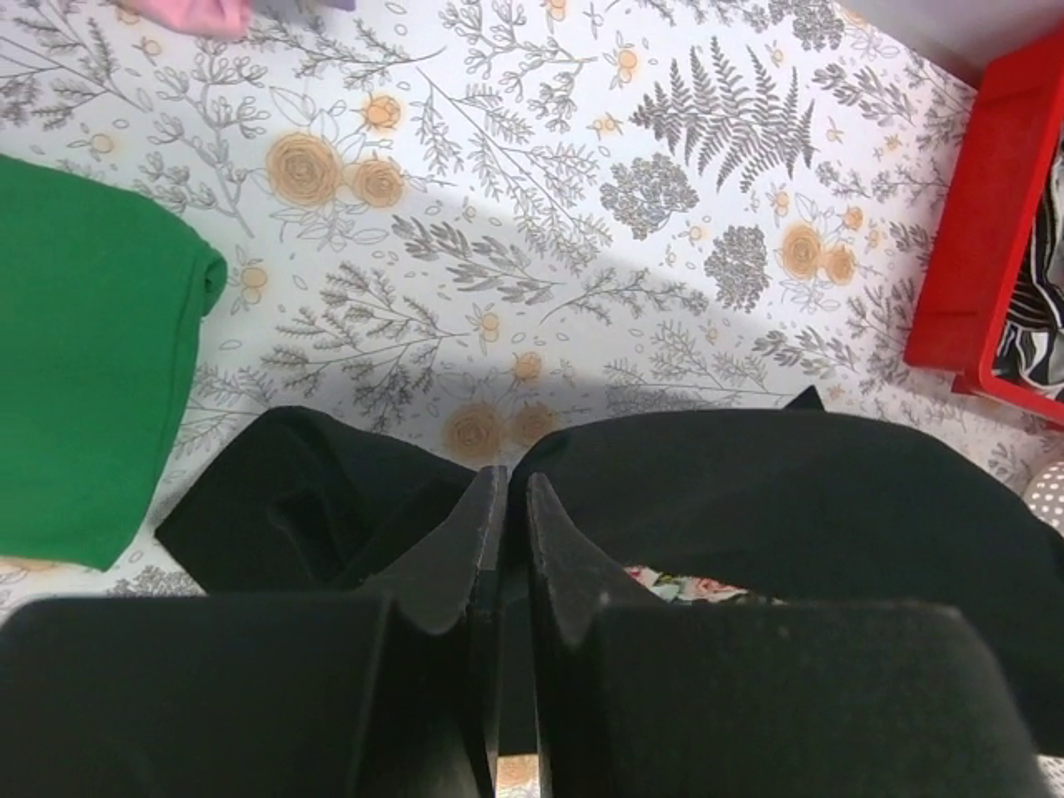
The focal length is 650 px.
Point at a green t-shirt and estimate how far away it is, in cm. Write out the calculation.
Pixel: (108, 281)
Endpoints: (113, 188), (113, 562)
Apparent size = 562 - 188 = 374 px
True size ≈ 18.4 cm
Depth = focal length × true size / apparent size = 650 × 18.4 / 374 = 32.0 cm
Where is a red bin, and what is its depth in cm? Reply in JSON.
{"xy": [1018, 115], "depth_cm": 48.9}
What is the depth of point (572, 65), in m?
0.405
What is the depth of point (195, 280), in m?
0.311
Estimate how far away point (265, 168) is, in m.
0.350
